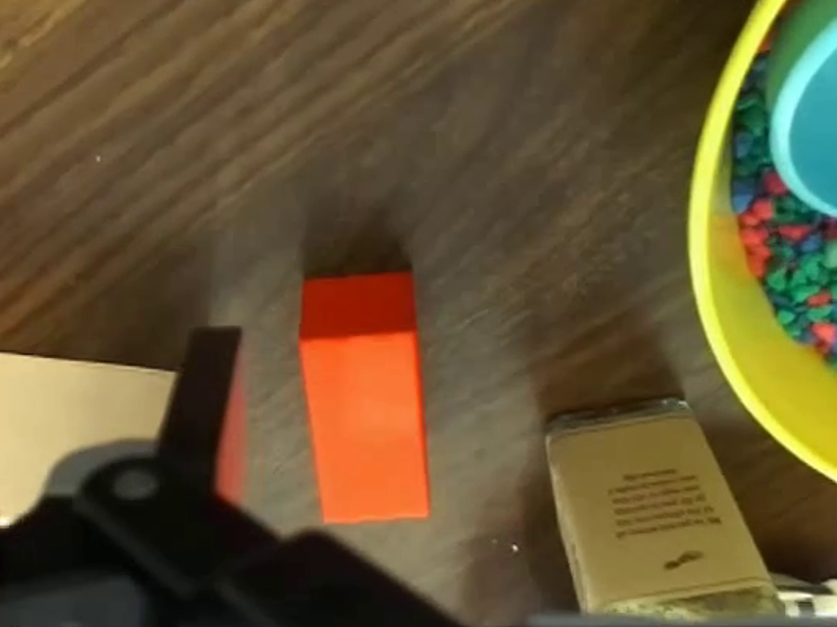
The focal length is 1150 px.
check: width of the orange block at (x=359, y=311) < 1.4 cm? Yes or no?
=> No
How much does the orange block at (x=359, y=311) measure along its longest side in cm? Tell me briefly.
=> Looks like 6.4 cm.
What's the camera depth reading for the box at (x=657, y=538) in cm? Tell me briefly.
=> Approximately 28.2 cm.
